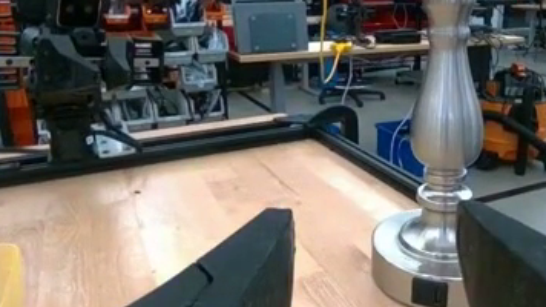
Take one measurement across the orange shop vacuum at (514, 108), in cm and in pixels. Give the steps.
Real size ≈ 61.4 cm
Endpoints: (507, 69), (525, 170)
Size in pixels = sqrt((525 - 507)^2 + (170 - 69)^2) = 103 px
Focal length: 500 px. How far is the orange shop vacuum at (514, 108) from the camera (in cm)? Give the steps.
Depth = focal length * real size / size in pixels = 500 * 61.4 / 103 = 298.1 cm
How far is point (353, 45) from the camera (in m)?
2.731
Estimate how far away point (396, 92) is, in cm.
431.4
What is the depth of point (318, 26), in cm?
295.6
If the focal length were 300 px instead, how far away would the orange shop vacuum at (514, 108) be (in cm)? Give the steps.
Depth = focal length * real size / size in pixels = 300 * 61.4 / 103 = 178.8 cm
